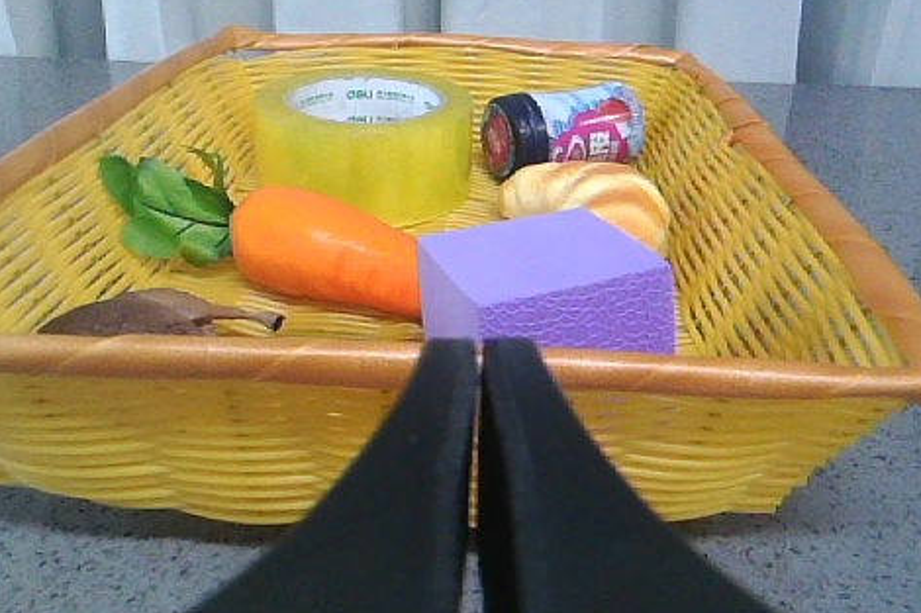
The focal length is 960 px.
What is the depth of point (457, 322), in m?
0.27
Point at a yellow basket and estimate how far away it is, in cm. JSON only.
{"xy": [808, 339], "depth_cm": 29.0}
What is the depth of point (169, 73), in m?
0.47
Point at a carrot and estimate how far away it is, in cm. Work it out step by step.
Location: (302, 243)
Edge pixels: (320, 299), (337, 201)
Size in pixels = √((337 − 320)² + (299 − 201)²) = 99 px
True size ≈ 3.8 cm
Depth = focal length × true size ÷ size in pixels = 960 × 3.8 ÷ 99 = 36.8 cm
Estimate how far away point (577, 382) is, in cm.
21.7
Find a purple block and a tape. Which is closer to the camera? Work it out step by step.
Purple block: at (559, 281), depth ≈ 25.9 cm
Tape: at (381, 140), depth ≈ 43.3 cm
Comparison: 25.9 < 43.3
Closer: purple block
